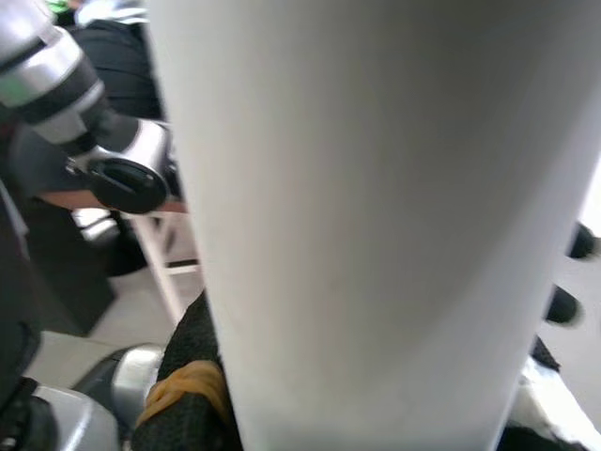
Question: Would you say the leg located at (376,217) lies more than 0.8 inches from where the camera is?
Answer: Yes

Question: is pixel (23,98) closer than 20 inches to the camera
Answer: Yes

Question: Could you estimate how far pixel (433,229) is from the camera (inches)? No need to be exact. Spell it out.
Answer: Two inches

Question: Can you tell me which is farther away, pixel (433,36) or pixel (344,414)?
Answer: Pixel (344,414)

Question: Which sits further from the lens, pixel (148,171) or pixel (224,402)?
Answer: Pixel (148,171)

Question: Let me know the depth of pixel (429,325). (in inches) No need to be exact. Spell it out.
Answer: Two inches

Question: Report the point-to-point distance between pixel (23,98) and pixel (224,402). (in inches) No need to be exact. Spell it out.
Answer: Ten inches

